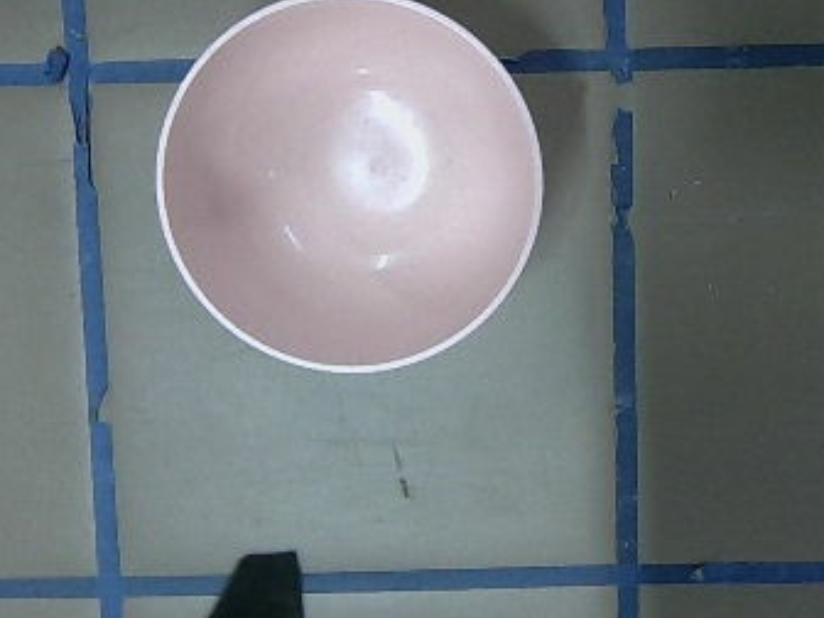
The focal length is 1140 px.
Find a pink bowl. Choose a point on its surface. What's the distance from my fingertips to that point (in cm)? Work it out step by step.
Where the fingertips would meet: pixel (641, 579), depth ≈ 16.0 cm
Pink bowl: pixel (347, 172), depth ≈ 49.8 cm
Forward = object depth − fingertip depth = 49.8 − 16.0 = 33.8 cm
Right of the fingertips ≈ -10.3 cm
Down from the fingertips ≈ -5.7 cm
Total distance = √(forward² + right² + down²) = √(33.8² + (-10.3)² + (-5.7)²) = 35.8 cm
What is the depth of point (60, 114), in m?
0.503
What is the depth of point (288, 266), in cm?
48.8
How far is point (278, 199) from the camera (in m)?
0.490
